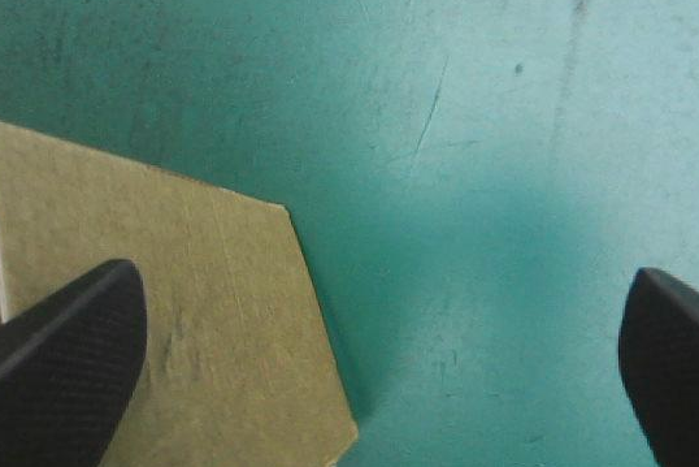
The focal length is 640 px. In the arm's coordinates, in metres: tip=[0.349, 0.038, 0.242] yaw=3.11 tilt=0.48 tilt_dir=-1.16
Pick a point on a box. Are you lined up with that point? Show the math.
Box: pixel (239, 398)
Spot straight below the gripper: (458, 242)
Gap right in the picture ~ -0.051 m
Gap up in the picture ~ -0.038 m
Picture right, in the arm's axes = (cos(yaw), sin(yaw)) = (cos(3.11), sin(3.11)) = (-1.000, 0.032)
Picture up, in the arm's axes = (-sin(yaw), cos(yaw)) = (-0.032, -1.000)
Move = gap right * picture right + gap up * picture up = -0.051 * (-1.000, 0.032) + (-0.038) * (-0.032, -1.000) = (0.052, 0.036) m
Target = tip + move = (0.349, 0.038) + (0.052, 0.036) = (0.401, 0.074) m
Distance to move = sqrt(0.052**2 + 0.036**2) = 0.063 m
Lined up (within 0.02 m)? 0.063 >= 0.02, so no
